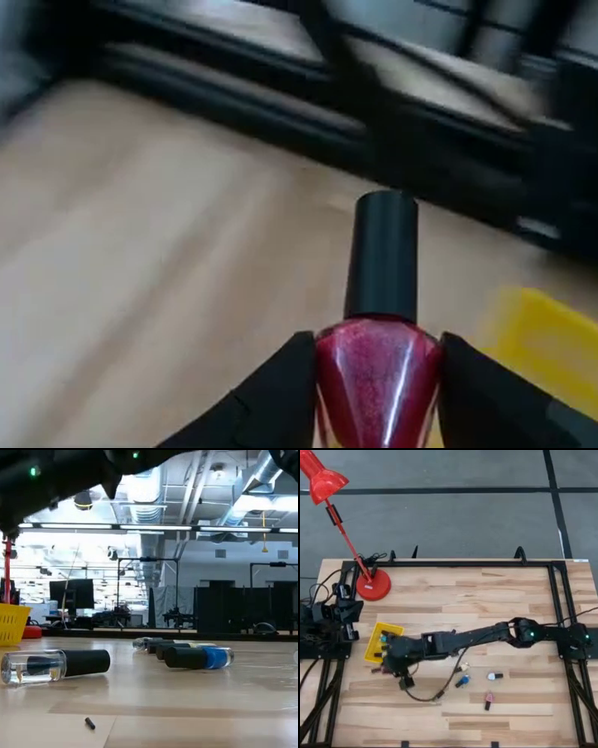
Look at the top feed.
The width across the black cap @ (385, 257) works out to 15 mm.
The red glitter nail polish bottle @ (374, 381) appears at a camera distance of 90 mm.
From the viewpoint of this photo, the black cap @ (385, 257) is 106 mm away.
